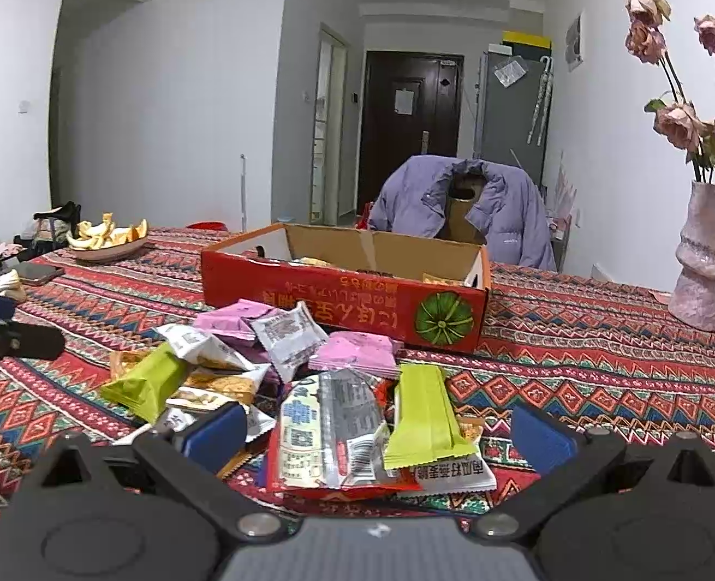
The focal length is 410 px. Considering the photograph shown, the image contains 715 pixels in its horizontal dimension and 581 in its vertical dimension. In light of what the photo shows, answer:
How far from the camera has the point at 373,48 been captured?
4.273 meters

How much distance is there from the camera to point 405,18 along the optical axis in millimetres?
3996

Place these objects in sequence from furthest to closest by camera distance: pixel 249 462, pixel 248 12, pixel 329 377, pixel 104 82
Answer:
pixel 104 82 → pixel 248 12 → pixel 329 377 → pixel 249 462

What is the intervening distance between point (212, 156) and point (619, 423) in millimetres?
3210

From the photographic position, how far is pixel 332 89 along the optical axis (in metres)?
3.913

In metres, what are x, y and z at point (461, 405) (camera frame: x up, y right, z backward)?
(-0.097, 0.087, -0.327)

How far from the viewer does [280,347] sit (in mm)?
353

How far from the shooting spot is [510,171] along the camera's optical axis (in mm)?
1224

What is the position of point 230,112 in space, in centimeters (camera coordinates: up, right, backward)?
(135.7, -98.1, -278.5)

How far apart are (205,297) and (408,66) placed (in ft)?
15.491

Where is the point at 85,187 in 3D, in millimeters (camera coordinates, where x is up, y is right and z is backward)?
(1076, -2796, -3390)

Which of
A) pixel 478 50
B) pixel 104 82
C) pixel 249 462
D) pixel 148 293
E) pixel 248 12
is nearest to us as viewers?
pixel 249 462

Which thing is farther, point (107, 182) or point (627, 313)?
point (107, 182)

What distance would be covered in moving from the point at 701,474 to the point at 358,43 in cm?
504.5

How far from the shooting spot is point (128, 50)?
2782 millimetres

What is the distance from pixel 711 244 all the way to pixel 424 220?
36.90 inches

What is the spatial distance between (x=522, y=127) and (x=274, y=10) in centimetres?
204.6

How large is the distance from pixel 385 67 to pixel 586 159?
3.473 metres

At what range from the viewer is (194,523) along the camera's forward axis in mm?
52

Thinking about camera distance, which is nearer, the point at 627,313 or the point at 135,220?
the point at 627,313

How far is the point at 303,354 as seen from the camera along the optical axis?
362mm

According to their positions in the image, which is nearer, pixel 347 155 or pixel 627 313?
pixel 627 313

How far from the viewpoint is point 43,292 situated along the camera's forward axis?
513mm
